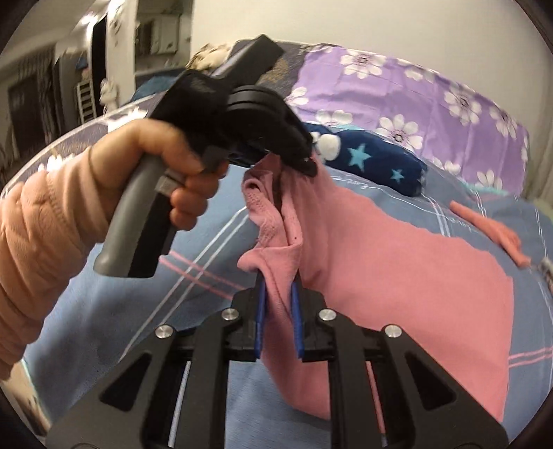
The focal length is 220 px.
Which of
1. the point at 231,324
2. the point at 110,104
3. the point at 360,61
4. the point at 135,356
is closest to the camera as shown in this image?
the point at 135,356

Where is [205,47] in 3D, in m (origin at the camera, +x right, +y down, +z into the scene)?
(-0.508, -1.248, 1.089)

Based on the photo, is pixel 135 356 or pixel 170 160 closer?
pixel 135 356

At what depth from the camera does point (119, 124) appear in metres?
0.565

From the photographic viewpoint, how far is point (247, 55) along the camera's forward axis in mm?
130

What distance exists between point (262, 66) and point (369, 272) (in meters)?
0.215

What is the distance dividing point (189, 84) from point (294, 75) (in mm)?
1134

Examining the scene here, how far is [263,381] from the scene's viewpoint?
12.8 cm

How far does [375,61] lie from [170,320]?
1.273 m

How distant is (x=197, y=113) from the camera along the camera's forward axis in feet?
0.359

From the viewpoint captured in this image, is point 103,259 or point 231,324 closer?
point 231,324

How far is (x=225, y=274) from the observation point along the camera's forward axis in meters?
0.206

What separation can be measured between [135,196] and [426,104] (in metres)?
1.164

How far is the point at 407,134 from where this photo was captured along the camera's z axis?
80.5cm

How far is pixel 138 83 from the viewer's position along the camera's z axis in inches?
77.42

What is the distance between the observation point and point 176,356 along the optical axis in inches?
2.46

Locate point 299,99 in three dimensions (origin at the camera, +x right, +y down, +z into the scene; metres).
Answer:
(0.114, -0.626, 0.960)

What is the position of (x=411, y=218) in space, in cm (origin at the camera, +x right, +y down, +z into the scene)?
(21.8, -0.8, 30.2)

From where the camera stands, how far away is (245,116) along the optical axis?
0.392 feet

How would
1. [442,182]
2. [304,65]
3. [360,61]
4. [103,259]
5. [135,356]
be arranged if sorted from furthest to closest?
[304,65] → [360,61] → [442,182] → [103,259] → [135,356]

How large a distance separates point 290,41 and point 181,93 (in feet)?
4.371

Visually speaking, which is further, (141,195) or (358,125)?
(358,125)

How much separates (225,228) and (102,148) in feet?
0.576
